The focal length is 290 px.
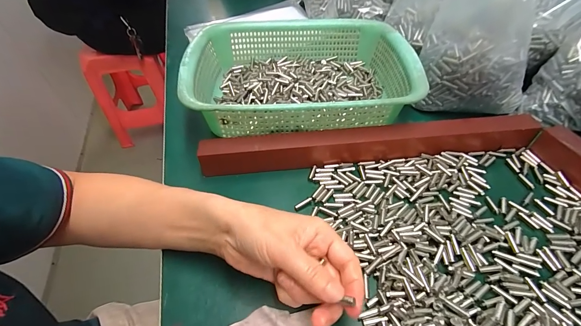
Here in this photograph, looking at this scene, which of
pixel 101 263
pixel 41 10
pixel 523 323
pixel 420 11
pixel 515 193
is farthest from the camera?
pixel 41 10

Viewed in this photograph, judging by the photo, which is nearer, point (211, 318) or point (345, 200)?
point (211, 318)

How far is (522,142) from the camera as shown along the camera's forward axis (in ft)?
1.161

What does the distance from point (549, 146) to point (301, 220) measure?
313 millimetres

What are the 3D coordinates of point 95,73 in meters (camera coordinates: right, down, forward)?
(-0.819, -0.377, 1.221)

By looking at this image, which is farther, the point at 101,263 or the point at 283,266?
the point at 101,263

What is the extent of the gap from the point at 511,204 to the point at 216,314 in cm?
31.3

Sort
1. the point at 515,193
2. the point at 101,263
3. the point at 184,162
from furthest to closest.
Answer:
1. the point at 101,263
2. the point at 184,162
3. the point at 515,193

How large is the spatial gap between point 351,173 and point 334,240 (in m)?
0.131

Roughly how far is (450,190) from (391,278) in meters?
0.135

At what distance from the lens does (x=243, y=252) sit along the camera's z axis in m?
0.226

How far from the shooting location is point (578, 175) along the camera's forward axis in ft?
1.029

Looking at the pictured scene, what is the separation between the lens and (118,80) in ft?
5.140

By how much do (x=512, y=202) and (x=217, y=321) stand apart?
0.316 m

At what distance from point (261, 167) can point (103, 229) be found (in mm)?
174

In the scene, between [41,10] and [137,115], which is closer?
[41,10]

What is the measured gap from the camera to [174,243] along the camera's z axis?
26.5cm

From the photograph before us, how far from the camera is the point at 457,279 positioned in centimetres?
25.3

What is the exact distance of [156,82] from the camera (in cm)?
130.0

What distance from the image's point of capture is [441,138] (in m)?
0.343

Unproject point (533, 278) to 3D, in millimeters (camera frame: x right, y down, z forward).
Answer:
(213, 102, 256)

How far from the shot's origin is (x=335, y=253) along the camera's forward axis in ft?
0.739

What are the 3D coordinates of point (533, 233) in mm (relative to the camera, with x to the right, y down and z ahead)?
(238, 70, 285)
